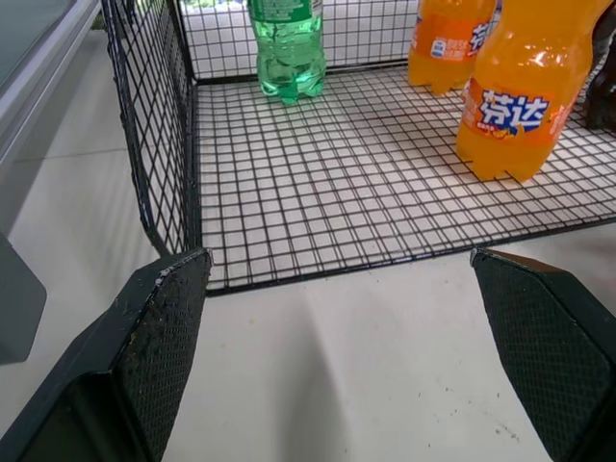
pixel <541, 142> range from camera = 228mm
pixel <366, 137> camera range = 309mm
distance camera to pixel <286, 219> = 239mm
